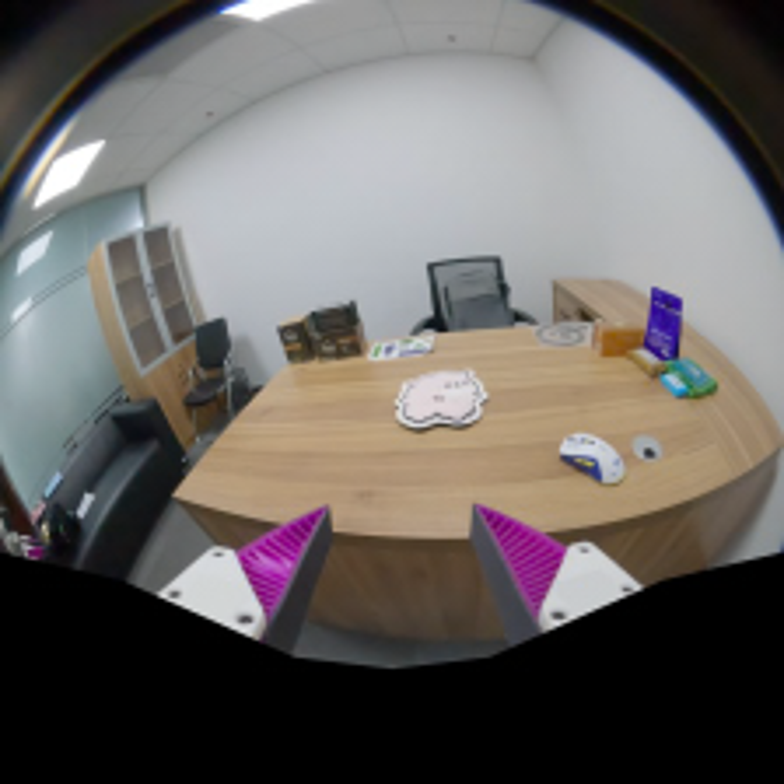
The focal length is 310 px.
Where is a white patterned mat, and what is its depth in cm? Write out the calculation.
Location: (446, 400)
Edges: (397, 400), (484, 400)
Size in pixels = 484 − 397 = 87 px
Actual size ≈ 18.9 cm
Depth = focal length × actual size / size in pixels = 310 × 18.9 / 87 = 67.3 cm
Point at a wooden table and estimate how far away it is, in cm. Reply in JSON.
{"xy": [351, 463], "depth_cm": 53.4}
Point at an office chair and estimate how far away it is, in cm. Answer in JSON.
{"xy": [470, 295], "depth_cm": 145.6}
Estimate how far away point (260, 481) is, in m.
0.526
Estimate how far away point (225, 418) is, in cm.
235.3
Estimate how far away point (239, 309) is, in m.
2.260
